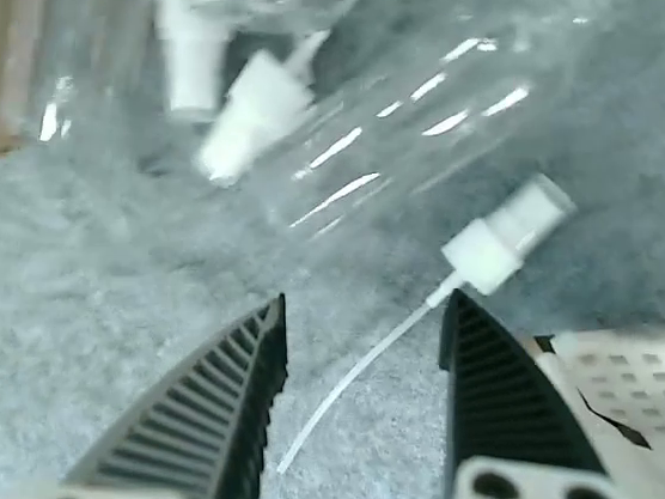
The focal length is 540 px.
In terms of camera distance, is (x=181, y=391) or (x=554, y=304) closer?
(x=181, y=391)

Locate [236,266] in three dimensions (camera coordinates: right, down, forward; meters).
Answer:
(-0.038, 0.007, 0.216)

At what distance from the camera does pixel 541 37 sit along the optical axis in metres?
0.180

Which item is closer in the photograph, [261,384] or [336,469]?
[261,384]

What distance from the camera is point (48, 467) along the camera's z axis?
0.254m

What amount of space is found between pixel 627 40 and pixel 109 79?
0.181m

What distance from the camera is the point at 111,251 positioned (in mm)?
220

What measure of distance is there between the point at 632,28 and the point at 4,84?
20.7 cm

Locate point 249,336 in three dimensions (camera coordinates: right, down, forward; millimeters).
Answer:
(-18, 19, 116)

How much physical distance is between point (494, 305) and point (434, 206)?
46 mm

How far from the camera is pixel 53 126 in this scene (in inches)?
8.19

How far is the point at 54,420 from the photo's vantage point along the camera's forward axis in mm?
246

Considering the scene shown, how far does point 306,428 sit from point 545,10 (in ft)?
0.607

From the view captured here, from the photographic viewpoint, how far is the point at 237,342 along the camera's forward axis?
0.115 m

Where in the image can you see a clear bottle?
(440,93)

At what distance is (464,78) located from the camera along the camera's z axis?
0.612 ft

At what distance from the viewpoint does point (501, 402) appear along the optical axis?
94 mm

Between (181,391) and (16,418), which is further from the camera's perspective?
(16,418)
